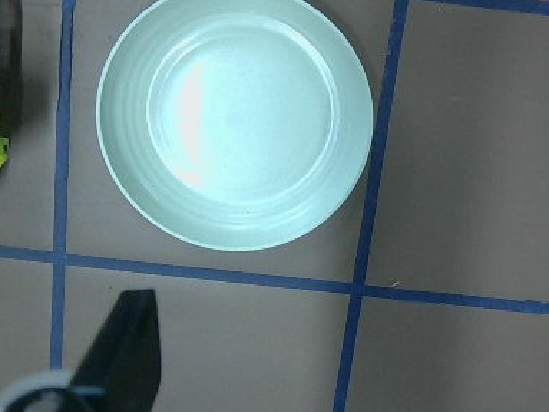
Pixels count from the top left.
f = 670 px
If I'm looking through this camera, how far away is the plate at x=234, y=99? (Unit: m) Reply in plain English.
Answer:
Close to 0.490 m.
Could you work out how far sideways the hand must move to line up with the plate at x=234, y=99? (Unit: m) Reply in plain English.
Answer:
Something like 0.075 m left.
